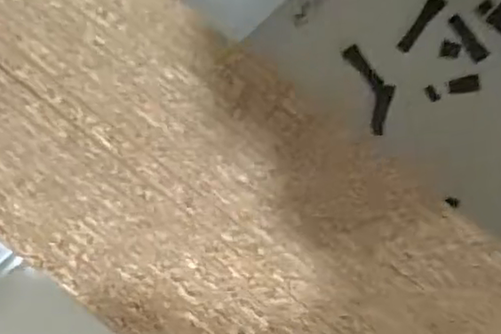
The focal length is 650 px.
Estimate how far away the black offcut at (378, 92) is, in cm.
43.1
